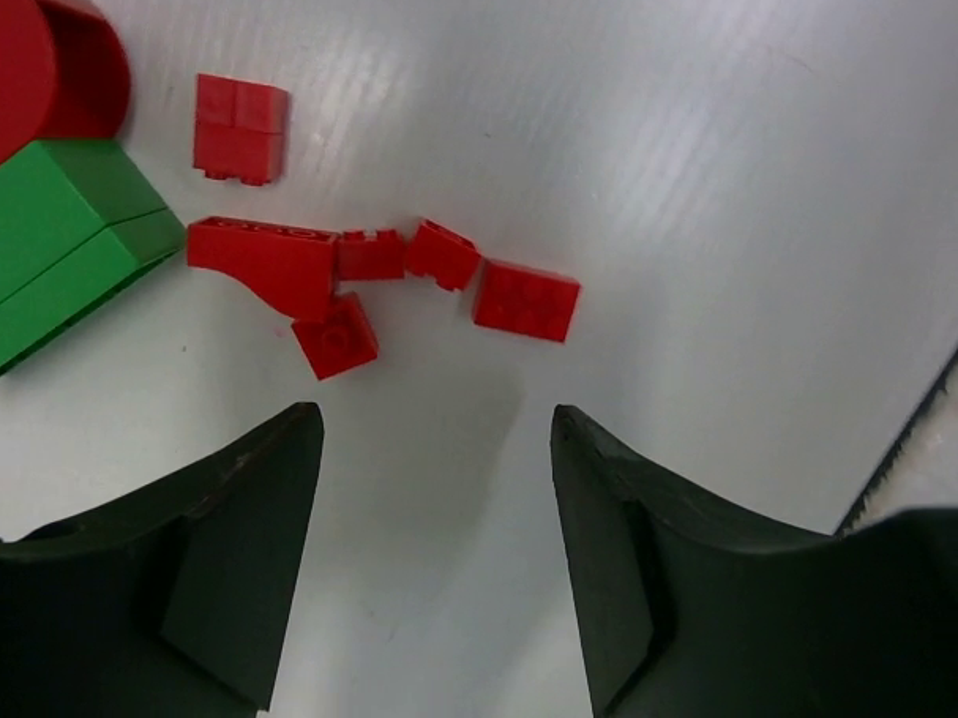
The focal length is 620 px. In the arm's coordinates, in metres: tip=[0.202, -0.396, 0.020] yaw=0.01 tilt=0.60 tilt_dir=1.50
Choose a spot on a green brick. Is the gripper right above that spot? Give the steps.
Green brick: pixel (62, 190)
Going straight down, the gripper lands at: (431, 392)
Error right in the image ~ -0.069 m
Error up in the image ~ 0.055 m
Image right, in the arm's axes = (cos(yaw), sin(yaw)) = (cos(0.01), sin(0.01)) = (1.000, 0.010)
Image up, in the arm's axes = (-sin(yaw), cos(yaw)) = (-0.010, 1.000)
Move = error right * image right + error up * image up = -0.069 * (1.000, 0.010) + 0.055 * (-0.010, 1.000) = (-0.070, 0.054) m
New position = tip + move = (0.202, -0.396) + (-0.070, 0.054) = (0.132, -0.342) m
Length of the move = sqrt((-0.070)**2 + 0.054**2) = 0.088 m
Lined up (within 0.02 m)? 0.088 >= 0.02, so no
